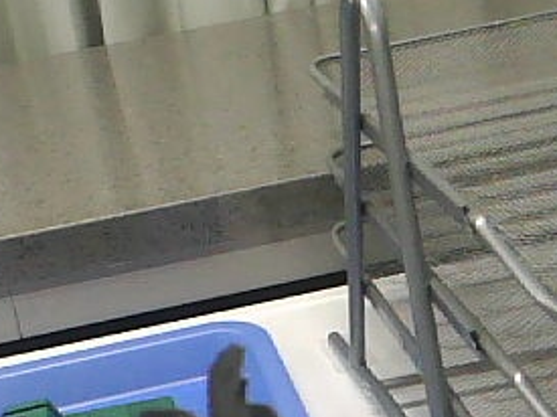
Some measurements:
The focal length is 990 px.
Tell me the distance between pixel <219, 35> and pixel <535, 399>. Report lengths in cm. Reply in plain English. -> Estimated: 93 cm.
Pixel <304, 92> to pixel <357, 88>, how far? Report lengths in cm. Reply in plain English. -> Straight line: 43 cm.
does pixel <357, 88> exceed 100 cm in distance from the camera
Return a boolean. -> false
